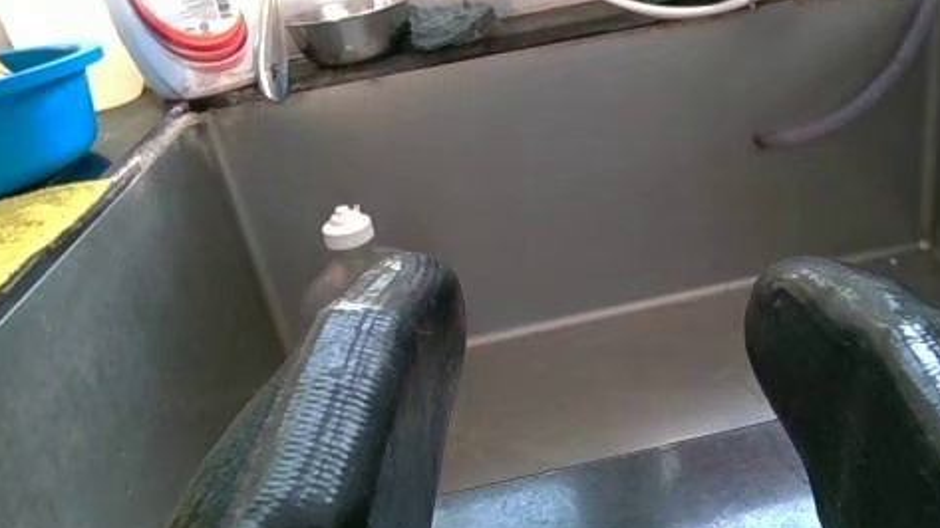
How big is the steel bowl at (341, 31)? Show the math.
Actual size ≈ 7.3 cm
Opposite edges: (292, 38), (406, 24)
Size in the image = √((406 − 292)² + (38 − 24)²) = 115 px
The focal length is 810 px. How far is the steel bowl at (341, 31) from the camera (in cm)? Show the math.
Distance from the camera = focal length × actual size / size in the image = 810 × 7.3 / 115 = 51.4 cm
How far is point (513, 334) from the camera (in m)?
0.612
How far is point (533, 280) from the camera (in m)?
0.597
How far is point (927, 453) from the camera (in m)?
0.064
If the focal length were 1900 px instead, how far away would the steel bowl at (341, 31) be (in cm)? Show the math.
Distance from the camera = focal length × actual size / size in the image = 1900 × 7.3 / 115 = 120.6 cm
